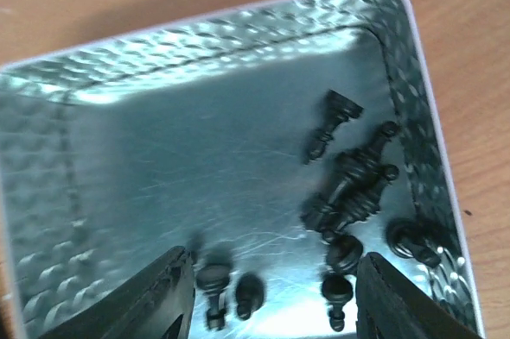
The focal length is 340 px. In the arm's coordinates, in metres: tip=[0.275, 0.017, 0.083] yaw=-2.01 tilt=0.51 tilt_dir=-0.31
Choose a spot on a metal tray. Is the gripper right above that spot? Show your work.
Metal tray: pixel (148, 141)
Where the gripper would land: (290, 218)
Gap right in the picture ≈ -0.073 m
Gap up in the picture ≈ 0.040 m
Picture right, in the arm's axes = (cos(yaw), sin(yaw)) = (cos(-2.01), sin(-2.01)) = (-0.425, -0.905)
Picture up, in the arm's axes = (-sin(yaw), cos(yaw)) = (0.905, -0.425)
Move = gap right × picture right + gap up × picture up = -0.073 × (-0.425, -0.905) + 0.040 × (0.905, -0.425) = (0.067, 0.049) m
New position = tip + move = (0.275, 0.017) + (0.067, 0.049) = (0.342, 0.066) m
Length of the move = √(0.067² + 0.049²) = 0.083 m
Lined up (within 0.02 m)? 0.083 ≥ 0.02, so no
